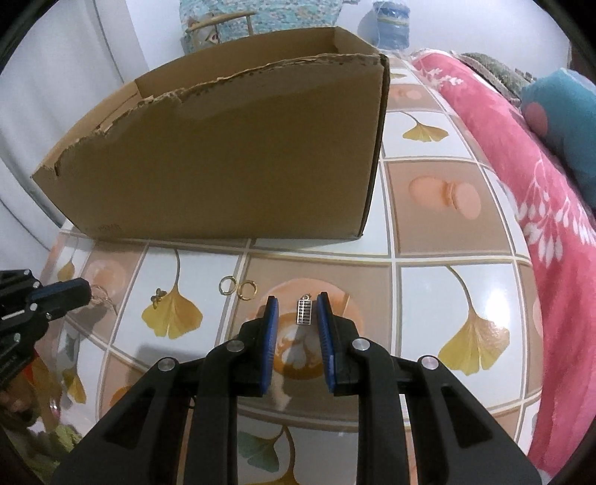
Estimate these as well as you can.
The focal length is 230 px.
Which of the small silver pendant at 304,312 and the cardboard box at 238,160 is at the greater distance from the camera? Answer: It's the small silver pendant.
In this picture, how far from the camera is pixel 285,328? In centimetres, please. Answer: 12.5 centimetres from the camera.
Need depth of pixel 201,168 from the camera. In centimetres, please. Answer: 10.3 centimetres or so.
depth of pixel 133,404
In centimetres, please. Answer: That's 4.3 centimetres.
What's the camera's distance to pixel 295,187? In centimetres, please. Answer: It's roughly 11.3 centimetres from the lens.
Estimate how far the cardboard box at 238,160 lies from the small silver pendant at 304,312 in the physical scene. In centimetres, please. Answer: I get 8.9 centimetres.
